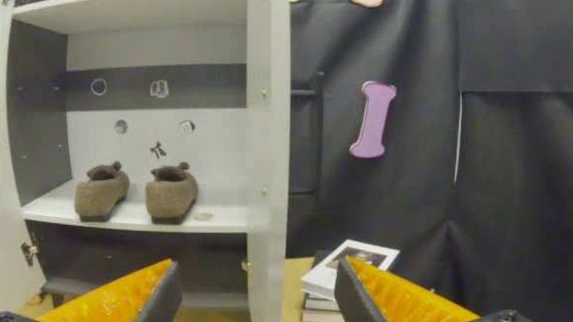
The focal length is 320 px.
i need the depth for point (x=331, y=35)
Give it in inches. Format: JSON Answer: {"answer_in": 39.0}
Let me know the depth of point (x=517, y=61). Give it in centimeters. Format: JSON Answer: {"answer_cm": 71.4}
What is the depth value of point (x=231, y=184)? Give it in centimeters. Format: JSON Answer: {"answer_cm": 76.9}
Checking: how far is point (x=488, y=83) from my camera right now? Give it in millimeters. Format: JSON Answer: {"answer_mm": 858}
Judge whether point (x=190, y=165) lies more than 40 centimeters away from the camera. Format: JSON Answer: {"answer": true}
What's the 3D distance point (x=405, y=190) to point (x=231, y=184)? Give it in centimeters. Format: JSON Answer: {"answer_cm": 65.8}
